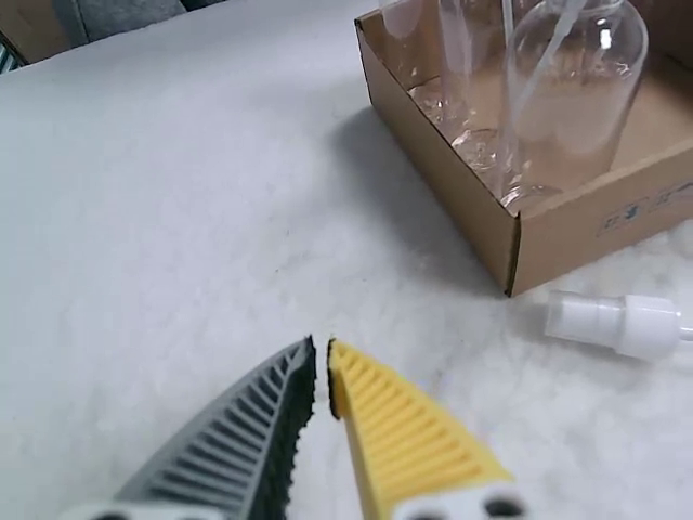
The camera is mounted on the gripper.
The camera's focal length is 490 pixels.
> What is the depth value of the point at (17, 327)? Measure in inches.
9.5 inches
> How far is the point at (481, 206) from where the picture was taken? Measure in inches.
7.4 inches
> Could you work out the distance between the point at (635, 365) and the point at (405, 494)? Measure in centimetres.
13.8 centimetres
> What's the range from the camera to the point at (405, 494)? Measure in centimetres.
8.0 centimetres
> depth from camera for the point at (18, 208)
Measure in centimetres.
29.6 centimetres
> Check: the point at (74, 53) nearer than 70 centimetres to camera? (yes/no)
yes
